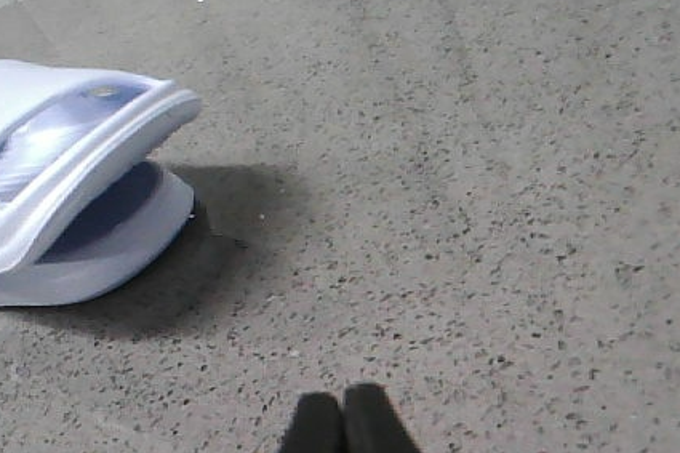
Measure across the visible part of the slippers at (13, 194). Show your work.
Actual size ≈ 9.9 cm
Edges: (13, 61), (13, 304)
Size in pixels = 304 - 61 = 243 px
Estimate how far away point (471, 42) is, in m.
0.362
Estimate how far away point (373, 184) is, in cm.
30.9
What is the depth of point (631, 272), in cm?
22.5
